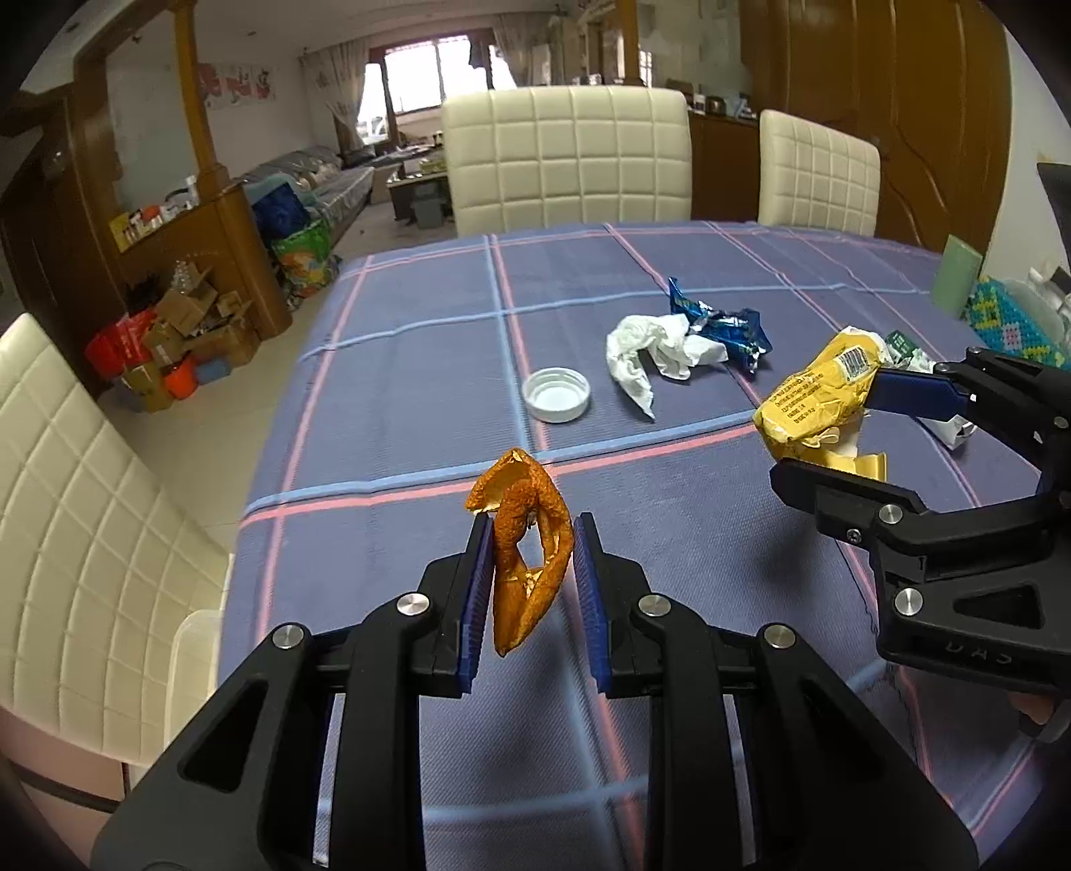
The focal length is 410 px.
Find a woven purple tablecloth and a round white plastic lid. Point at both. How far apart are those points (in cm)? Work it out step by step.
Woven purple tablecloth: pixel (416, 376), depth ≈ 28.3 cm
Round white plastic lid: pixel (556, 396), depth ≈ 24.9 cm
Offset in the image plane ≈ 9.9 cm
Depth offset = 28.3 − 24.9 = 3.4 cm
Distance = √(offset in the image plane² + depth offset²) = √(9.9² + 3.4²) = 10.5 cm
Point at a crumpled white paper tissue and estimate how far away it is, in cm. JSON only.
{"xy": [653, 352], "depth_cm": 26.0}
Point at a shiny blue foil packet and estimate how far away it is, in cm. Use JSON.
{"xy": [727, 325], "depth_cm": 26.6}
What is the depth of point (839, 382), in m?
0.113
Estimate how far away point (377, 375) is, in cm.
28.9
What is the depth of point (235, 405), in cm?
150.5
